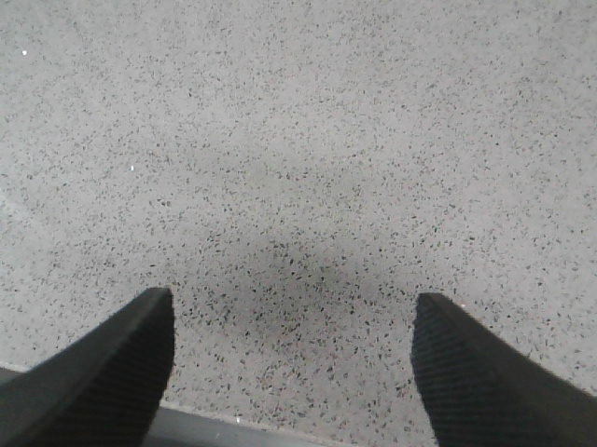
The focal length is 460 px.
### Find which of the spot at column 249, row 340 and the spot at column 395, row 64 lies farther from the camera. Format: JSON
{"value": "spot at column 395, row 64"}

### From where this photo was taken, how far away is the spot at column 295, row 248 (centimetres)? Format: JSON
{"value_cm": 28.8}

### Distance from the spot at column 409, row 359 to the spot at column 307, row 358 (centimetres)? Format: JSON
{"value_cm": 5.6}

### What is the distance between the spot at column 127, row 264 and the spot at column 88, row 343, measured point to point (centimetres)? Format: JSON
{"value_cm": 21.5}

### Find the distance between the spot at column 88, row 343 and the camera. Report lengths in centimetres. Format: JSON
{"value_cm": 8.5}

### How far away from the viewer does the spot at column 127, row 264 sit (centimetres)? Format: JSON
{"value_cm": 28.9}

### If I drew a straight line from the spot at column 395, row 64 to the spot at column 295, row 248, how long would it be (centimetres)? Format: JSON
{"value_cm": 16.6}

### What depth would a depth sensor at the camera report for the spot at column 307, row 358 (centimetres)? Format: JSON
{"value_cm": 25.9}

